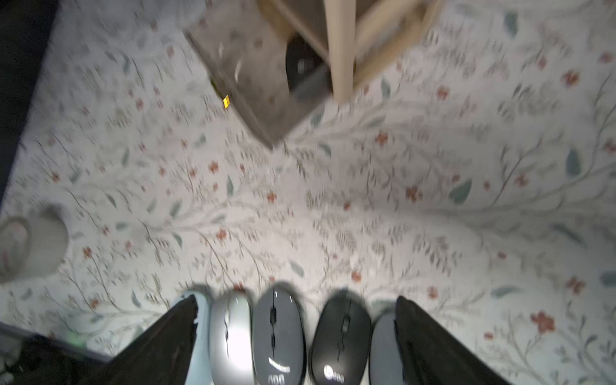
> Tell me whether the jaws would still fall short of the dark grey mouse @ column 279, row 341 once pushed 10 cm along their axis. Answer yes or no.
No
> If the end effector should aim straight at the dark grey mouse @ column 279, row 341, what in-plane move is needed? Tell me briefly.
2.3 cm to the left and 16.3 cm down, roughly.
> Using the camera on the wrist, should the hand be nudged up or down to point right at the black mouse @ column 341, row 344? Tell me briefly.
Shift down.
> Should the jaws be shifted right to match up with the black mouse @ column 341, row 344? Answer yes or no.
Yes
> How far away along the pointing direction is the black mouse @ column 341, row 344 from the gripper fingertips? Tell me briefly.
About 7.7 cm, forward only.
